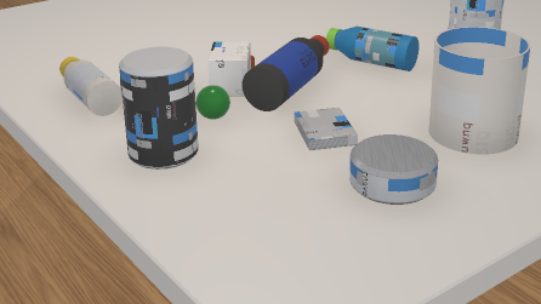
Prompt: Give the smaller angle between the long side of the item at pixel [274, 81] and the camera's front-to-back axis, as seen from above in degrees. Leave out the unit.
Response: 28

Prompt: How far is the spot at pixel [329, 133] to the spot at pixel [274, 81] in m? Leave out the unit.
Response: 0.10

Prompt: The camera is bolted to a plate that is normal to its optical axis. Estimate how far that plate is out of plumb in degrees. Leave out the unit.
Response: 28

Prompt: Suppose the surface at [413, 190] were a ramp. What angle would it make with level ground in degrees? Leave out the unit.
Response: 90

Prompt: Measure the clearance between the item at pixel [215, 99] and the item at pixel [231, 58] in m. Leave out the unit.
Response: 0.04

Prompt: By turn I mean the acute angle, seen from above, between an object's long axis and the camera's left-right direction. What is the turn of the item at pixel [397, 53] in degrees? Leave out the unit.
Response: 32

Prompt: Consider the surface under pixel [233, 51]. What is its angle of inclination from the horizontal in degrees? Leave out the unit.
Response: 0

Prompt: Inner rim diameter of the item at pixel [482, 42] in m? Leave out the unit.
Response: 0.09

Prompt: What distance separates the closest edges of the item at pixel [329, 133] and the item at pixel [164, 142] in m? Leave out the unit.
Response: 0.12

